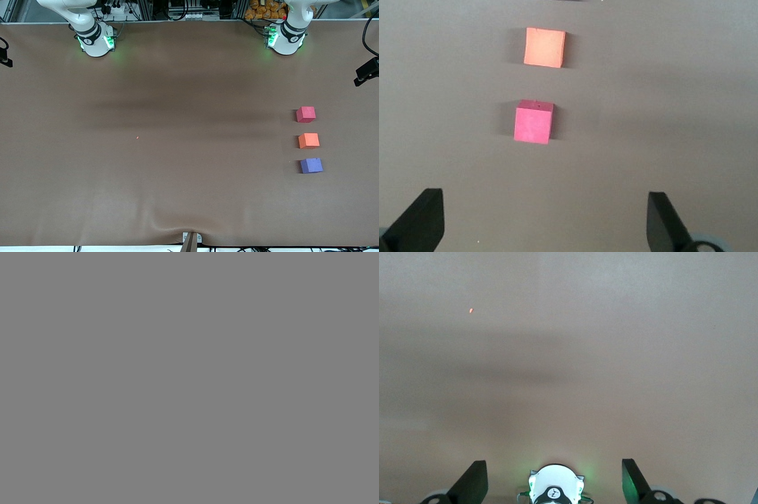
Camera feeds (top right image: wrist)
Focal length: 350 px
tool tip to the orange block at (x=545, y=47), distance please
It's 16.9 inches.
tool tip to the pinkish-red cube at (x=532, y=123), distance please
It's 17.1 inches.
